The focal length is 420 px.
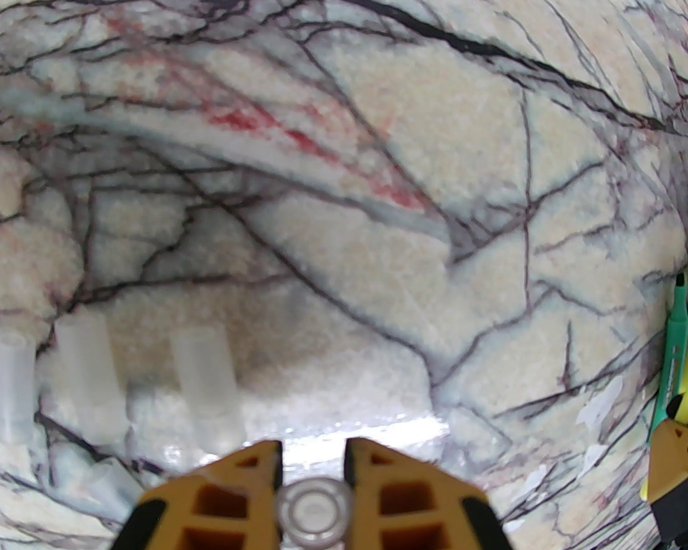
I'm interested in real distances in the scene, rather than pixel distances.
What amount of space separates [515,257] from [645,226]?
0.091 m

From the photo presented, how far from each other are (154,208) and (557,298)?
0.141 meters

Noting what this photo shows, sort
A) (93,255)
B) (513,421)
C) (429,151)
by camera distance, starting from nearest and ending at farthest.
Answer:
(93,255), (429,151), (513,421)

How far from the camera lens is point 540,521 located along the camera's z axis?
6.72 inches

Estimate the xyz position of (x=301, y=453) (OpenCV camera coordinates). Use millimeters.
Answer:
(-13, 57, 123)

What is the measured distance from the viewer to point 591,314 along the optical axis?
0.491ft

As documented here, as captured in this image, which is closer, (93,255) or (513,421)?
(93,255)

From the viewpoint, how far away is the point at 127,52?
9.0 centimetres

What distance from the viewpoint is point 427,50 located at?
0.372 feet

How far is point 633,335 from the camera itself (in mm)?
163

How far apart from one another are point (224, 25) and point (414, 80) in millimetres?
59

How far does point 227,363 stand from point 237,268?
0.091 ft

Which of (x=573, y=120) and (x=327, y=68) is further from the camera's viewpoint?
(x=573, y=120)

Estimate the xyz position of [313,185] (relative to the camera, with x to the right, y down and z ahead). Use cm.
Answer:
(-0.8, -2.4, 11.1)

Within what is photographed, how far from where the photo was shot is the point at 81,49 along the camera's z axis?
0.281 ft

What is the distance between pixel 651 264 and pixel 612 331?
43mm

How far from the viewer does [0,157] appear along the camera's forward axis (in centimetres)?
8.4

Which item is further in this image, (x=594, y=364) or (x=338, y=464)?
(x=594, y=364)

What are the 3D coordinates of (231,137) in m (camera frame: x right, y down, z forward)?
(-0.030, -0.036, 0.103)

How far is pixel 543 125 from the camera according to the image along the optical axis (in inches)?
5.07

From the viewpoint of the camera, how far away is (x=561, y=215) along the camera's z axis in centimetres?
13.6

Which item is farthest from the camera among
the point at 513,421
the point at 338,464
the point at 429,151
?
the point at 513,421

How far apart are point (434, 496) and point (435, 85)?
0.364 ft
